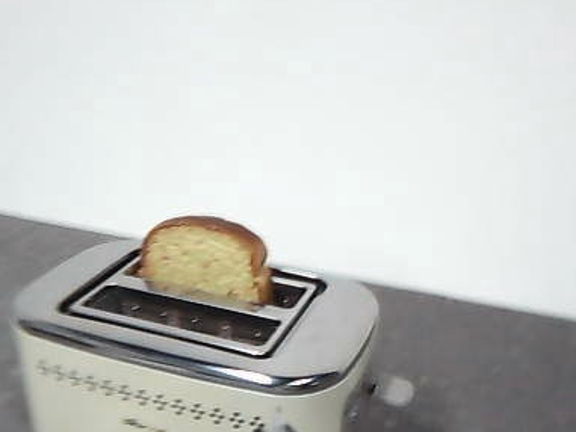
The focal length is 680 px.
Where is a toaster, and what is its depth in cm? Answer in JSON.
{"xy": [189, 408], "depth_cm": 42.4}
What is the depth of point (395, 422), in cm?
64.6
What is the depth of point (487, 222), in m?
0.79
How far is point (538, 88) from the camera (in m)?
0.70
